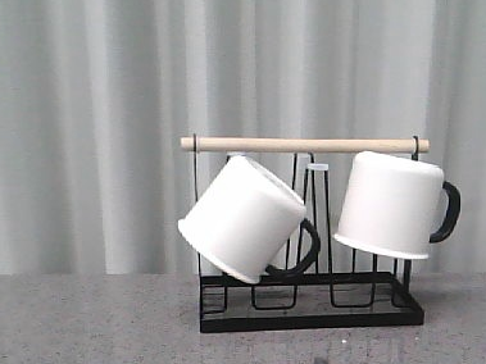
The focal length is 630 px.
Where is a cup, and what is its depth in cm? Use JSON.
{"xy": [246, 215], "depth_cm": 54.9}
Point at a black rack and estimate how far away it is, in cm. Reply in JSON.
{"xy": [331, 296], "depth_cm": 68.5}
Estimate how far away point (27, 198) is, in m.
0.74
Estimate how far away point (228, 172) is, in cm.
55.9
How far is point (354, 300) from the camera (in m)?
0.69
